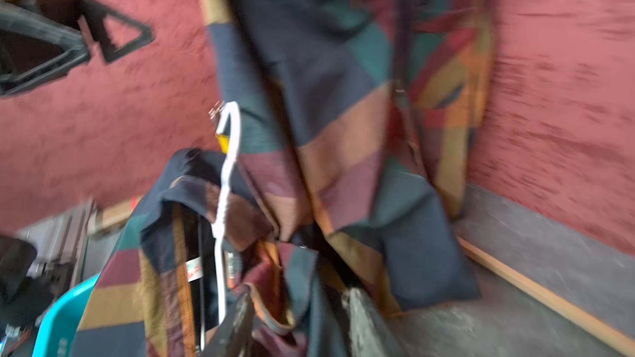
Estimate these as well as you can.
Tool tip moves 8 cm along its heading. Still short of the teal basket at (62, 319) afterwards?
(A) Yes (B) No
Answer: (A)
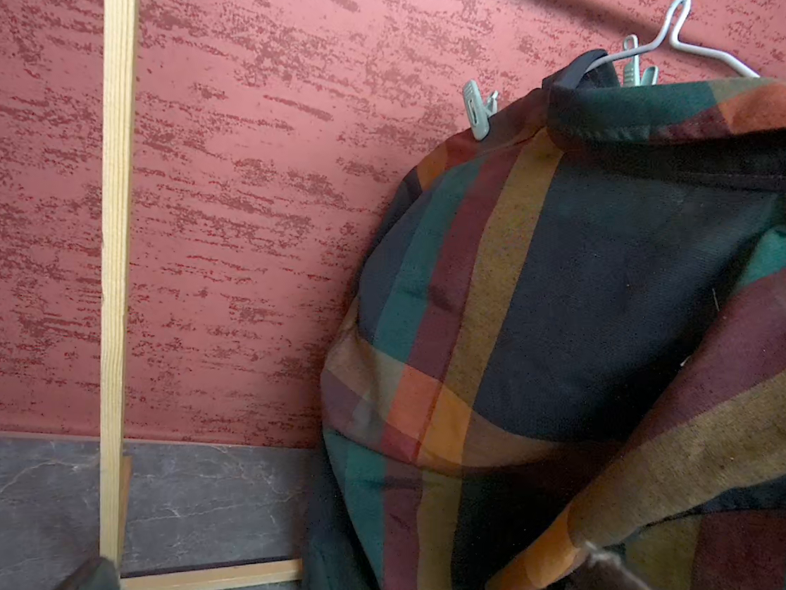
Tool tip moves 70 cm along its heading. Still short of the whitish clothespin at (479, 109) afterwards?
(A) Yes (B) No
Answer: (B)
